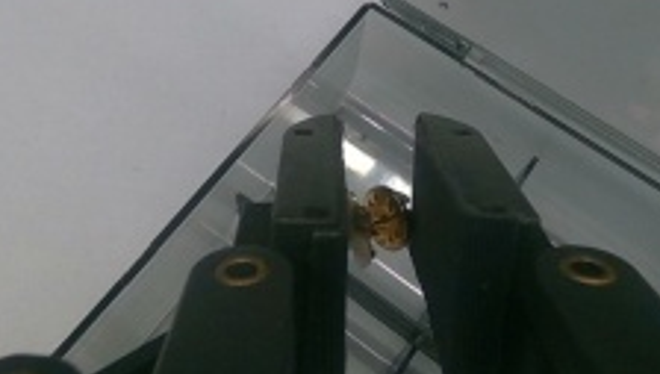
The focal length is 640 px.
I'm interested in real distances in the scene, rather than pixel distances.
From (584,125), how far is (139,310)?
5.94 inches

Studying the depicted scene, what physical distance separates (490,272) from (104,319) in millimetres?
134

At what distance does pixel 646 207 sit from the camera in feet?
0.561

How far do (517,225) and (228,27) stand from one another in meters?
0.171

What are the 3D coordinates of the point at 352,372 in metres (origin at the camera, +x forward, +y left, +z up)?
(0.180, -0.006, -0.050)

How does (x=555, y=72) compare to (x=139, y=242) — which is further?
(x=555, y=72)

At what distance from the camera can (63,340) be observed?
178 millimetres

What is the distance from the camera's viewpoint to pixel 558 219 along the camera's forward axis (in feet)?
0.623

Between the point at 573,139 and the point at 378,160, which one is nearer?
the point at 573,139

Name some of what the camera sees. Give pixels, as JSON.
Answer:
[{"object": "box", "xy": [231, 189]}]

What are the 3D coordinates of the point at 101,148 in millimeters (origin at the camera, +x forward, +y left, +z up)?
(198, 72, 12)

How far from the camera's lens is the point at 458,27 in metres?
0.224

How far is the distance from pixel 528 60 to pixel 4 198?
0.177 metres

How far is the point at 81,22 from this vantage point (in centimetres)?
21.4

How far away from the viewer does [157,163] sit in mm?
198

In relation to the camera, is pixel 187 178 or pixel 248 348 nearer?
pixel 248 348

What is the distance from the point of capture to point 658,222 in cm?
17.3

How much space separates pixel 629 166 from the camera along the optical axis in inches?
6.51
